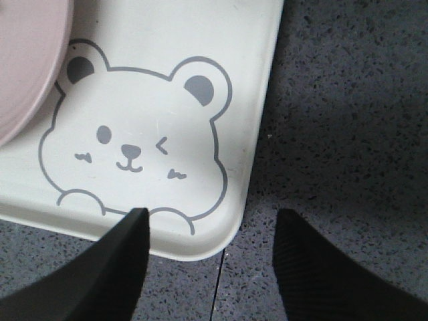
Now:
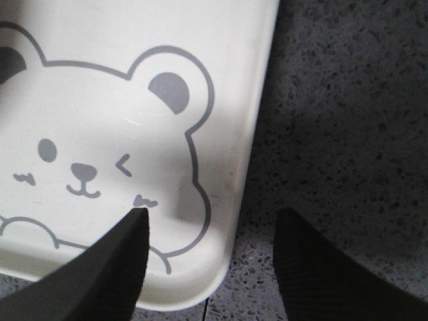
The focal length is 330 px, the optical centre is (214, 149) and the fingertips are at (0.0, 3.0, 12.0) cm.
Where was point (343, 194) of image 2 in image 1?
[328, 168]
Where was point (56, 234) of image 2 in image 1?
[104, 203]
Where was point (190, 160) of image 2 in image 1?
[212, 141]
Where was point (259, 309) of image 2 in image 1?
[264, 265]
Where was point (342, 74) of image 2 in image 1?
[324, 77]
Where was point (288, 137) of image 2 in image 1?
[286, 124]
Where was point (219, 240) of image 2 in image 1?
[233, 206]
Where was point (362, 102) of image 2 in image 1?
[339, 98]
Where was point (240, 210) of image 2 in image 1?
[249, 182]
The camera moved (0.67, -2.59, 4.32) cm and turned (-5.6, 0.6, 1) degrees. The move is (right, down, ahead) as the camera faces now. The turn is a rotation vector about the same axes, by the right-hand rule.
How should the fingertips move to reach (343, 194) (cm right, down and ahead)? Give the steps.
Same point in image 1: (328, 168)
Lens distortion: small
Corrected for the turn = (328, 168) rotated by (5.6, -0.6, -1) degrees = (324, 134)
Shift in y = 134 - 194 = -60 px
Pixels from centre = 134 - 149 = -15 px
Depth = (focal length * move down - pixels from centre * move ahead) / shift = (330 * (-2.59) - (-15) * 4.32) / (-60) = (-854.7 - (-64.8)) / (-60) = -789.9 / (-60) = 13.2 cm
Right of the camera = (x - centre x) * depth / focal length = (343 - 214) * 13.2 / 330 = 5.2 cm
Down from the camera = (y - centre y) * depth / focal length = (194 - 149) * 13.2 / 330 = 1.8 cm
From the fingertips = (right, down, depth) - fingertips = (5.2, 1.8, 13.2) - (0.0, 3.0, 12.0) = (5.2, -1.2, 1.2) cm
If I closed now, would that point be between the fingertips? no
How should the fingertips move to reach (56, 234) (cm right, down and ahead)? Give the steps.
Same point in image 1: (104, 203)
Lens distortion: small
Corrected for the turn = (104, 203) rotated by (5.6, -0.6, -1) degrees = (102, 172)
Shift in y = 172 - 234 = -62 px
Pixels from centre = 172 - 149 = 23 px
Depth = (focal length * move down - pixels from centre * move ahead) / shift = (330 * (-2.59) - 23 * 4.32) / (-62) = (-854.7 - 99.36) / (-62) = -954.06 / (-62) = 15.4 cm
Right of the camera = (x - centre x) * depth / focal length = (56 - 214) * 15.4 / 330 = -7.4 cm
Down from the camera = (y - centre y) * depth / focal length = (234 - 149) * 15.4 / 330 = 4.0 cm
From the fingertips = (right, down, depth) - fingertips = (-7.4, 4.0, 15.4) - (0.0, 3.0, 12.0) = (-7.4, 1.0, 3.4) cm
If I closed now, would that point be between the fingertips? no
